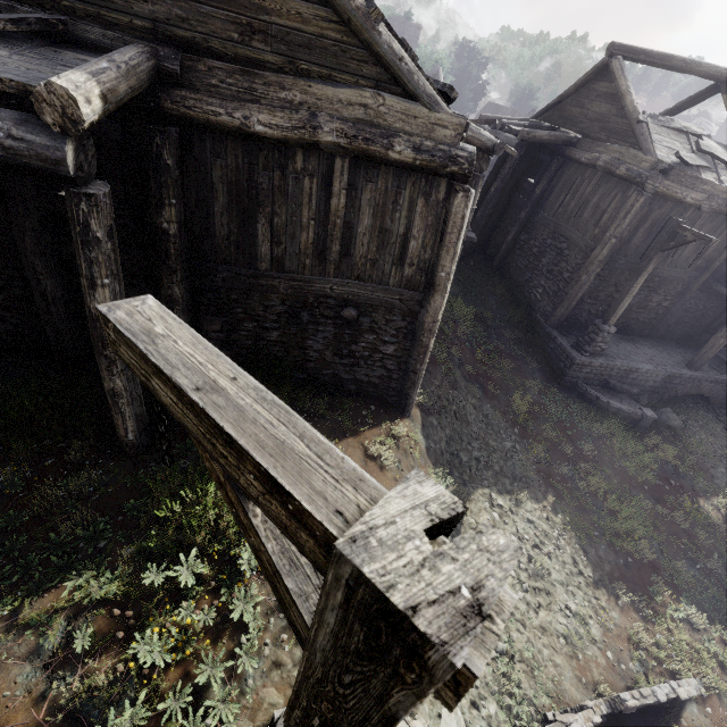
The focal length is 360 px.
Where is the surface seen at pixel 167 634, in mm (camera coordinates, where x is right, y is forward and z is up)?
(-2257, 4188, -3121)

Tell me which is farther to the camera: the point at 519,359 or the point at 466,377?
the point at 519,359

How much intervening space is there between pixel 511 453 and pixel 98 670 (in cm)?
988

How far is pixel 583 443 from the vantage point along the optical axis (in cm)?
1159

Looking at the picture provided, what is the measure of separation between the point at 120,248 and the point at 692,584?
15.0m

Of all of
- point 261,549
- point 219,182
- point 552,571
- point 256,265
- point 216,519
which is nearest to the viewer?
point 261,549

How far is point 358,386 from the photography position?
8.35 metres

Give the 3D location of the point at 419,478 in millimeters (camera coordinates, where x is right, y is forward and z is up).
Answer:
(134, 869, -276)

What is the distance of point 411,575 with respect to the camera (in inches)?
27.0

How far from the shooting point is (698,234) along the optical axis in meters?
9.96

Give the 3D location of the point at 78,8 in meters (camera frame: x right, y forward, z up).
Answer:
(-3.63, 4.64, 4.53)

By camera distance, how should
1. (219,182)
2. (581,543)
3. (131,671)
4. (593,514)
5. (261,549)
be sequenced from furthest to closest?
(593,514) > (581,543) > (219,182) > (131,671) > (261,549)

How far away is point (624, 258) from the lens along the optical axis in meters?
13.1

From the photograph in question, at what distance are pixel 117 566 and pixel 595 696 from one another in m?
8.72

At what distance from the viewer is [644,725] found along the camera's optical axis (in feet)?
22.2

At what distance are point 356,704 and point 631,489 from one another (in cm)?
1319

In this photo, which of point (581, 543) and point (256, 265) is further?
point (581, 543)

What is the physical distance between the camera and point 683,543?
10.1 m

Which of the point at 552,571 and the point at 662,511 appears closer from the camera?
the point at 552,571

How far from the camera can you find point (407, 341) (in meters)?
7.75

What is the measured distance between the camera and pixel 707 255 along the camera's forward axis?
13641 mm

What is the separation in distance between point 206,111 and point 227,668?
7.18 metres

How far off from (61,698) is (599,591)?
10.0 meters
